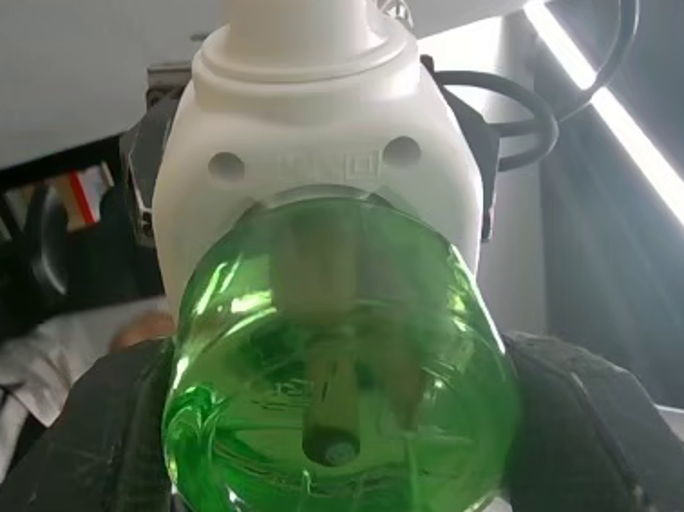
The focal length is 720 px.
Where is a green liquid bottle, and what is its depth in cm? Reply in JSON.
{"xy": [342, 404], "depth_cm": 8.0}
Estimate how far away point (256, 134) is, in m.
0.10
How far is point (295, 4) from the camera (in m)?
0.09
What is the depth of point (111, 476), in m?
0.07
